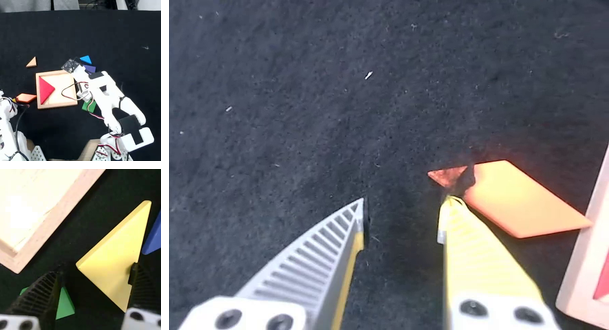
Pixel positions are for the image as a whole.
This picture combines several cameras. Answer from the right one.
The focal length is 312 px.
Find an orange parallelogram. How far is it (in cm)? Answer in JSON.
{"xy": [517, 198], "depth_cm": 14.0}
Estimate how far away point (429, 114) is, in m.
0.144
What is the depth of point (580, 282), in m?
0.140
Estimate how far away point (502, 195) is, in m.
0.140
